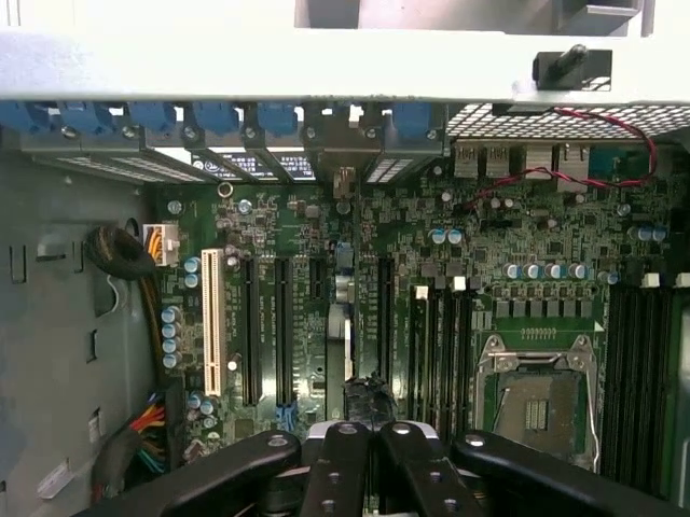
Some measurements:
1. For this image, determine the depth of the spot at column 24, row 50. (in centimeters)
9.9 cm
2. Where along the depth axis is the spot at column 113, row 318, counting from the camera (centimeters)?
21.7 cm
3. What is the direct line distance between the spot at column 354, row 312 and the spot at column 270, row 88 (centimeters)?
11.1 cm
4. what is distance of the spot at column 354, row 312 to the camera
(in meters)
0.191 m
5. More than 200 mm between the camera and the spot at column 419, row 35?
no
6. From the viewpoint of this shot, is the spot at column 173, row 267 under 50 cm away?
yes
